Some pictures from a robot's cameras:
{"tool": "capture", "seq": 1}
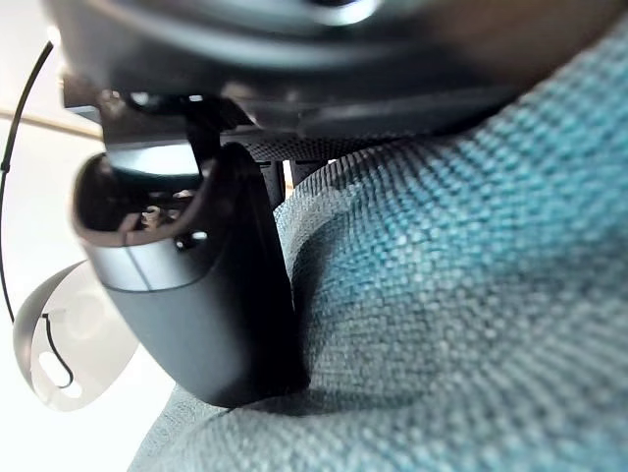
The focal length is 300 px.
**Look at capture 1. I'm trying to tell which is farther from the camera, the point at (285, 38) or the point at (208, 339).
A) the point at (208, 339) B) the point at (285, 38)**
A

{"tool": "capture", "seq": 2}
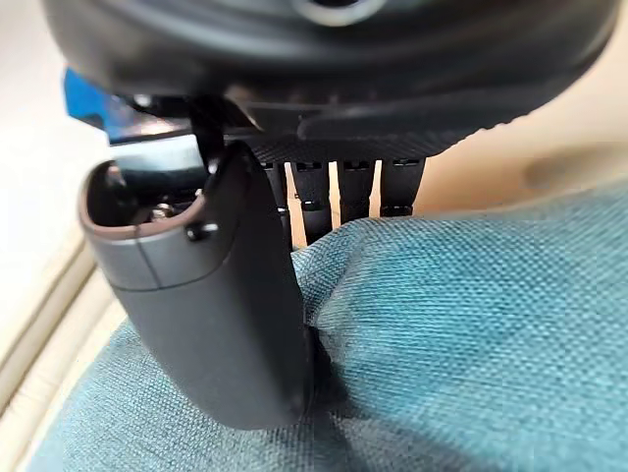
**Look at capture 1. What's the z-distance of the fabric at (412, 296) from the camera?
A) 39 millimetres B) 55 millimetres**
B

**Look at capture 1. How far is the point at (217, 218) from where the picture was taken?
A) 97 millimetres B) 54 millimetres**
B

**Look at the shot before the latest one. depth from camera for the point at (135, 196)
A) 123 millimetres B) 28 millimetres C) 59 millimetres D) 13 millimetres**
C

